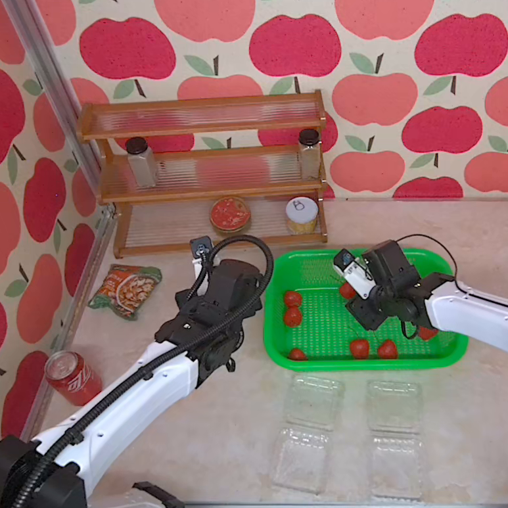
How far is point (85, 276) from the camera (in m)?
1.152
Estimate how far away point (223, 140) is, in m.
1.137
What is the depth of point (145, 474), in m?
0.820
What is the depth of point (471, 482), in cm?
81.8
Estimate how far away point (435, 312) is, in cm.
67.7
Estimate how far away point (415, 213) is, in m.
1.220
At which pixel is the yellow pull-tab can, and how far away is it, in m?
(302, 213), 1.125 m
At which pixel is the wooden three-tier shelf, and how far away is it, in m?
(211, 171), 1.184 m
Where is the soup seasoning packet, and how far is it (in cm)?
(126, 289), 104.2 cm
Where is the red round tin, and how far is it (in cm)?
(229, 217), 114.0 cm
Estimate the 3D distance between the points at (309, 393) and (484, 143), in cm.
71.3
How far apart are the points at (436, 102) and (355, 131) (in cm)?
19.1
